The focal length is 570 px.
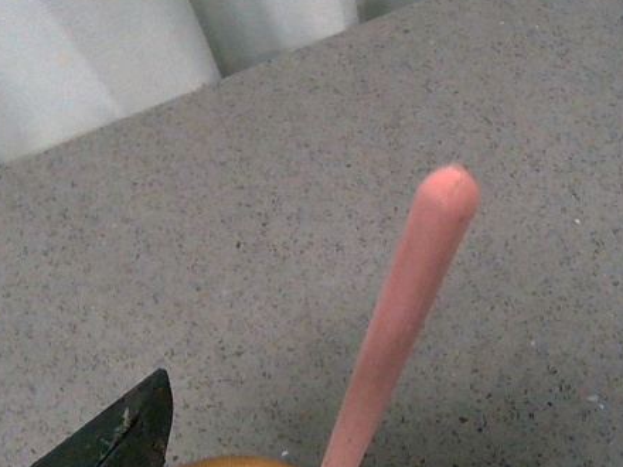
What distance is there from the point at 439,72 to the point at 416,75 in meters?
0.01

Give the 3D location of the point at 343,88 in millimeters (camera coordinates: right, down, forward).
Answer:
(21, -94, 368)

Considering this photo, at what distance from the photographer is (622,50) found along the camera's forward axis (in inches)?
13.46

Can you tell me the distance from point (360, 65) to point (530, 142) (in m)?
0.12

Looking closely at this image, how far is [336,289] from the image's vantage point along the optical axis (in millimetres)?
297

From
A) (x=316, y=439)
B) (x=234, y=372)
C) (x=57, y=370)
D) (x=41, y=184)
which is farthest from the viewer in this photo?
(x=41, y=184)

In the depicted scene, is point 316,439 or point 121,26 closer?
point 316,439

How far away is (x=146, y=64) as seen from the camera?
1.210 feet

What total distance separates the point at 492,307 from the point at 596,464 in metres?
0.08

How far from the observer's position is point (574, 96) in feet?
1.09

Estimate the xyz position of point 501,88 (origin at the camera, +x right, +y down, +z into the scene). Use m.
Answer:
(0.118, -0.090, 0.345)

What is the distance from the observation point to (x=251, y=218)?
13.00 inches

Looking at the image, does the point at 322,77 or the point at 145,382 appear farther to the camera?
the point at 322,77

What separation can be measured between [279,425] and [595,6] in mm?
330

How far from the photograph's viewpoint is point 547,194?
0.30 meters

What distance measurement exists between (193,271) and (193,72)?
0.487 ft

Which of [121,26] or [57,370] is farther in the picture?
[121,26]

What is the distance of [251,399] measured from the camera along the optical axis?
0.903ft

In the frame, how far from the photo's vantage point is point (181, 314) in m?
0.31

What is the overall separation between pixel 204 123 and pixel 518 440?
26.5cm

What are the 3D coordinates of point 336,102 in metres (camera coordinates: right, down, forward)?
(0.016, -0.083, 0.363)

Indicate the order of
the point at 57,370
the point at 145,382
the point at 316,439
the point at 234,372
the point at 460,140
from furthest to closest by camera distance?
the point at 460,140
the point at 57,370
the point at 234,372
the point at 316,439
the point at 145,382

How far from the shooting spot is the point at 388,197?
320 mm
